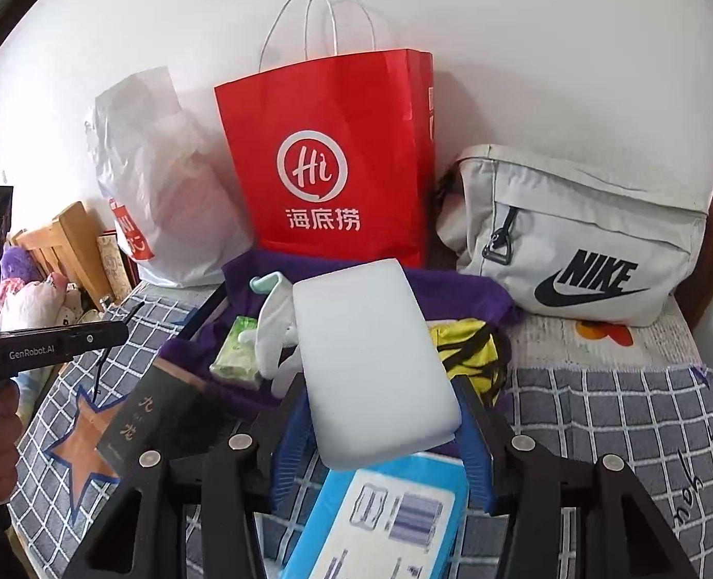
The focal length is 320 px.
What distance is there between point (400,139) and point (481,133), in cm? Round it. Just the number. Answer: 15
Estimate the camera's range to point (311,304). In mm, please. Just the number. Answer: 134
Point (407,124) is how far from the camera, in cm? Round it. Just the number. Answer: 27
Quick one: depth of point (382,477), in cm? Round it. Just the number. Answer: 17
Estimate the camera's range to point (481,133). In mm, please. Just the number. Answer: 359
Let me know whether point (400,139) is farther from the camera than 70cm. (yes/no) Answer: no
